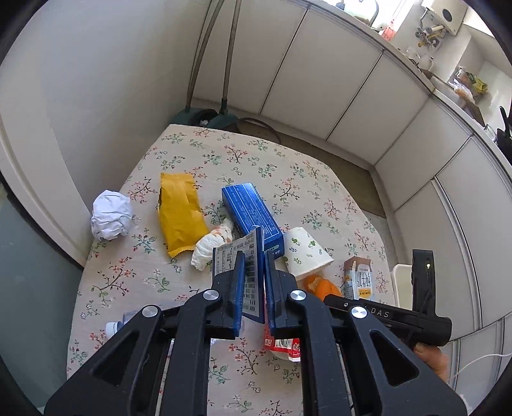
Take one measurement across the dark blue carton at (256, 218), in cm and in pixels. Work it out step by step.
True size: about 5.8 cm
Opposite edges: (238, 230), (269, 211)
Size in the image = sqrt((269 - 238)^2 + (230 - 211)^2) = 36 px
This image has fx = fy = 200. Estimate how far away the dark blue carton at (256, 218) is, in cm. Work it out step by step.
Distance from the camera = focal length * true size / size in the image = 200 * 5.8 / 36 = 32.2 cm
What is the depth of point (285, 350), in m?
0.185
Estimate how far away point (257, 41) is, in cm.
62.7
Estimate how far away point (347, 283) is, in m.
0.322
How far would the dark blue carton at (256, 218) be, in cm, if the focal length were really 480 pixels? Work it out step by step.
Distance from the camera = focal length * true size / size in the image = 480 * 5.8 / 36 = 77.3 cm
